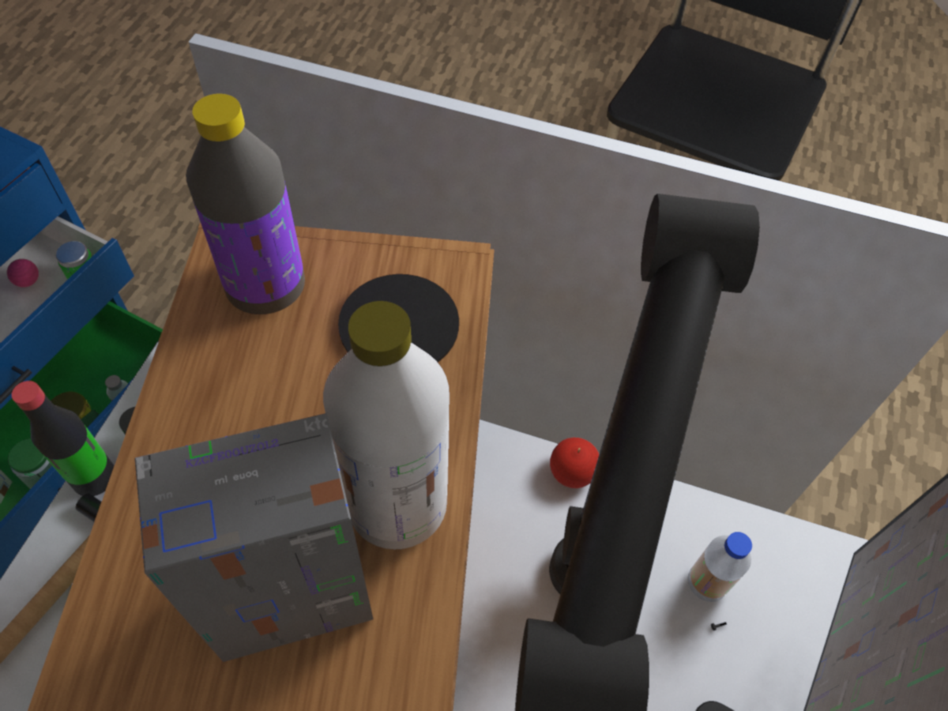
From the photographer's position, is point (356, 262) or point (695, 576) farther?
point (695, 576)

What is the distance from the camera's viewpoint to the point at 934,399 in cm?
212.0

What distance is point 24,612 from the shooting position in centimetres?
103.8

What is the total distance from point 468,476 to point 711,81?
1.751 meters

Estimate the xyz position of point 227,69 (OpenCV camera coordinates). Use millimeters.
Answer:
(-347, -402, 1180)

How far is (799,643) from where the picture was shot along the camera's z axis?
1076mm

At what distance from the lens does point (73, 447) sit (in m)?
1.051

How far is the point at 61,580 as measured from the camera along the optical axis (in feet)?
3.485

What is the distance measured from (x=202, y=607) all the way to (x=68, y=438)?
2.310 feet

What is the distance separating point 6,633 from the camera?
3.357 ft

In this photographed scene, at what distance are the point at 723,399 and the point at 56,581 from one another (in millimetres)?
1043

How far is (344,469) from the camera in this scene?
48.4cm

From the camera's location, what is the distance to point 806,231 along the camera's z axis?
1.079 metres

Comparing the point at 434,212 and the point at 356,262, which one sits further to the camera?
the point at 434,212

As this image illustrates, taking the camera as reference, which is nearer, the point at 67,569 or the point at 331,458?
the point at 331,458

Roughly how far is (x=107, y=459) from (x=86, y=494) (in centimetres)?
5.2

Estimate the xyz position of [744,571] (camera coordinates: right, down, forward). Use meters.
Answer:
(0.330, 0.263, 1.020)

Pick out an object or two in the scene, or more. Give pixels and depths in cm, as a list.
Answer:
- bottle (389,429): 43.3 cm
